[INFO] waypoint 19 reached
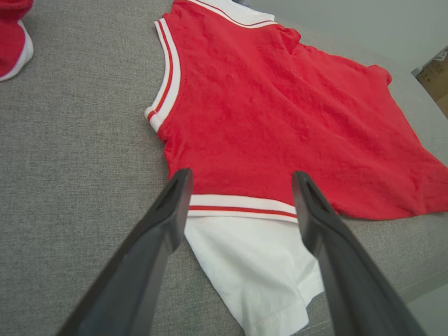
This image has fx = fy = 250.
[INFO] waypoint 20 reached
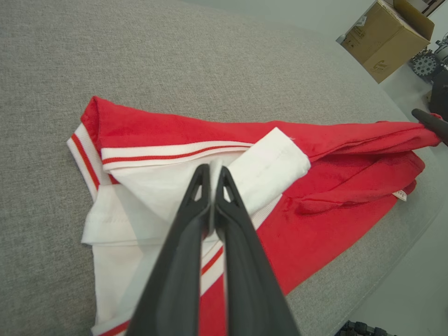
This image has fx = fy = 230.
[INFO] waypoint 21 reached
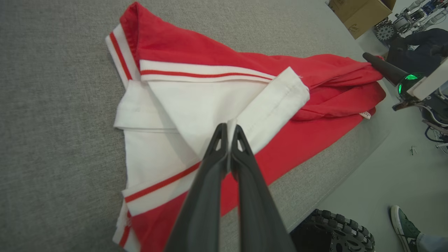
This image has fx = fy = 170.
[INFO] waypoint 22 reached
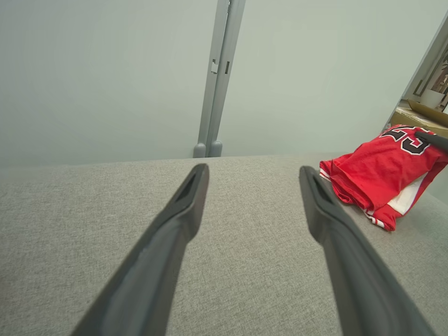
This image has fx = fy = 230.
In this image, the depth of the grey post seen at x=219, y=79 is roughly 0.640 m.
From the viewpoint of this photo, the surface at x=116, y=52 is 0.503 m away.
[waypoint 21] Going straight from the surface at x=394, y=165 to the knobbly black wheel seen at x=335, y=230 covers 0.878 m.
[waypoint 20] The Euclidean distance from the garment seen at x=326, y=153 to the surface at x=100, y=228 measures 0.202 m.
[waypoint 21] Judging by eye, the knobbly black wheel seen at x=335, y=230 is 0.403 m from the camera.
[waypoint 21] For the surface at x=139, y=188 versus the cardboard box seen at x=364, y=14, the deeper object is the cardboard box seen at x=364, y=14.
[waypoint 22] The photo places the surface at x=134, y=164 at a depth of 0.361 m.
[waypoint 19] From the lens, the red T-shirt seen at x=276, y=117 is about 0.256 m away.
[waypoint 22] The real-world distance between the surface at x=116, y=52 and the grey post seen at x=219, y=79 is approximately 0.261 m.
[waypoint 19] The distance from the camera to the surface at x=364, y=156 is 0.280 m.
